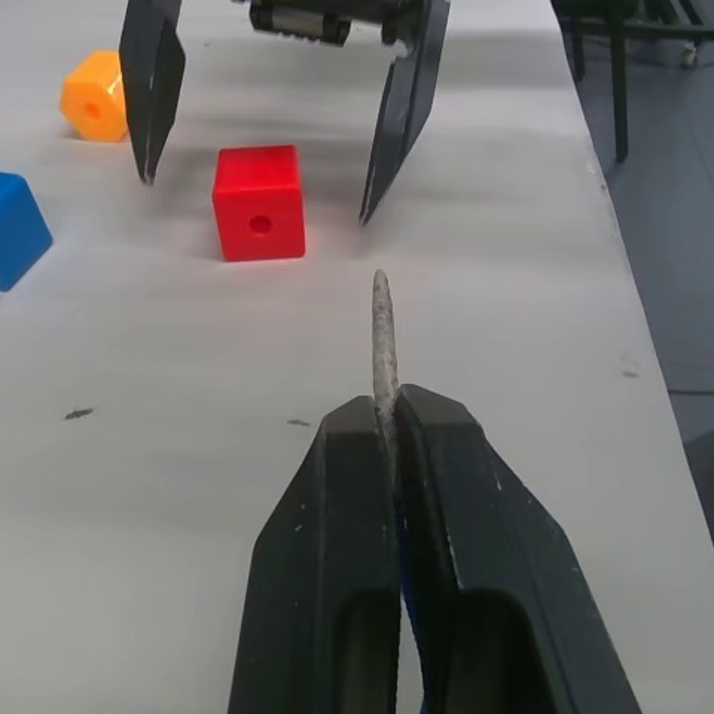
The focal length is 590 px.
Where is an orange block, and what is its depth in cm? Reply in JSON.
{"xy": [95, 95], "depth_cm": 24.8}
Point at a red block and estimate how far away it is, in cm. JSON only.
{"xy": [259, 203], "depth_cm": 19.1}
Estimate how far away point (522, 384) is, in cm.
16.8
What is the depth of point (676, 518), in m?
0.139
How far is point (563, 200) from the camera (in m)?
0.228
